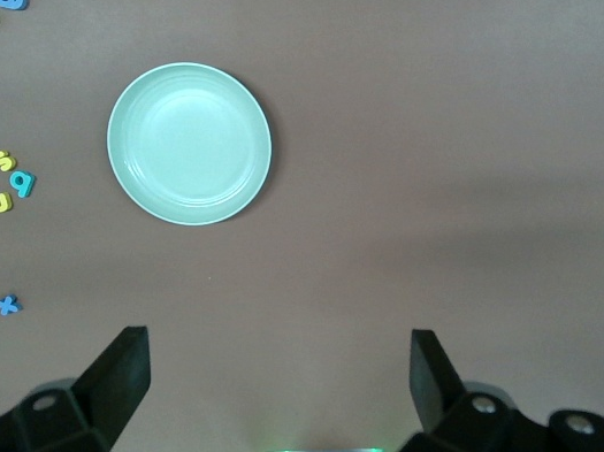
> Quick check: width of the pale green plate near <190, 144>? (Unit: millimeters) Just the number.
200
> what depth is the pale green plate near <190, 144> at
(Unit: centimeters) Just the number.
55.9
